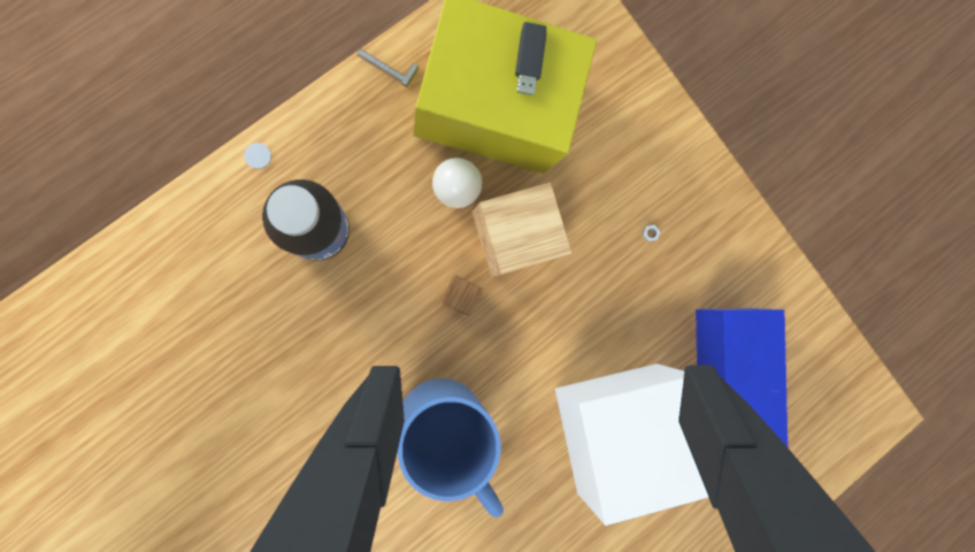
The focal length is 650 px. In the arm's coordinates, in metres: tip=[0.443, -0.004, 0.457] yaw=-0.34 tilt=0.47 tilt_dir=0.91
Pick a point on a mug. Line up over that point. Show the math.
Mug: pixel (450, 444)
Going straight down, the gripper lands at: (449, 327)
Offset right in the image ≈ 0.001 m
Offset up in the image ≈ -0.095 m
Image right, in the arm's axes = (cos(yaw), sin(yaw)) = (cos(-0.34), sin(-0.34)) = (0.943, -0.333)
Image up, in the arm's axes = (-sin(yaw), cos(yaw)) = (0.333, 0.943)
Move = offset right × image right + offset up × image up = 0.001 × (0.943, -0.333) + (-0.095) × (0.333, 0.943) = (-0.031, -0.090) m
New position = tip + move = (0.443, -0.004) + (-0.031, -0.090) = (0.412, -0.094) m
Length of the move = √((-0.031)² + (-0.090)²) = 0.095 m
Lined up already (within 0.02 m)? 0.095 ≥ 0.02, so no
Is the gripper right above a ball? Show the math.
Ball: pixel (457, 183)
Going straight down, the gripper lands at: (449, 327)
Offset right in the image ≈ 0.003 m
Offset up in the image ≈ 0.114 m
Image right, in the arm's axes = (cos(yaw), sin(yaw)) = (cos(-0.34), sin(-0.34)) = (0.943, -0.333)
Image up, in the arm's axes = (-sin(yaw), cos(yaw)) = (0.333, 0.943)
Move = offset right × image right + offset up × image up = 0.003 × (0.943, -0.333) + 0.114 × (0.333, 0.943) = (0.041, 0.107) m
New position = tip + move = (0.443, -0.004) + (0.041, 0.107) = (0.484, 0.103) m
Length of the move = √(0.041² + 0.107²) = 0.115 m
Lined up (within 0.02 m)? 0.115 ≥ 0.02, so no
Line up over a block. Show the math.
Block: pixel (461, 294)
Going straight down, the gripper lands at: (449, 327)
Offset right in the image ≈ 0.008 m
Offset up in the image ≈ 0.027 m
Image right, in the arm's axes = (cos(yaw), sin(yaw)) = (cos(-0.34), sin(-0.34)) = (0.943, -0.333)
Image up, in the arm's axes = (-sin(yaw), cos(yaw)) = (0.333, 0.943)
Move = offset right × image right + offset up × image up = 0.008 × (0.943, -0.333) + 0.027 × (0.333, 0.943) = (0.017, 0.023) m
New position = tip + move = (0.443, -0.004) + (0.017, 0.023) = (0.460, 0.019) m
Length of the move = √(0.017² + 0.023²) = 0.029 m
Lined up already (within 0.02 m)? 0.029 ≥ 0.02, so no
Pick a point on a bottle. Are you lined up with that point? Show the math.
Bottle: pixel (305, 220)
Going straight down, the gripper lands at: (449, 327)
Offset right in the image ≈ -0.098 m
Offset up in the image ≈ 0.074 m
Image right, in the arm's axes = (cos(yaw), sin(yaw)) = (cos(-0.34), sin(-0.34)) = (0.943, -0.333)
Image up, in the arm's axes = (-sin(yaw), cos(yaw)) = (0.333, 0.943)
Move = offset right × image right + offset up × image up = -0.098 × (0.943, -0.333) + 0.074 × (0.333, 0.943) = (-0.068, 0.102) m
New position = tip + move = (0.443, -0.004) + (-0.068, 0.102) = (0.375, 0.098) m
Length of the move = √((-0.068)² + 0.102²) = 0.123 m
Lined up (within 0.02 m)? 0.123 ≥ 0.02, so no
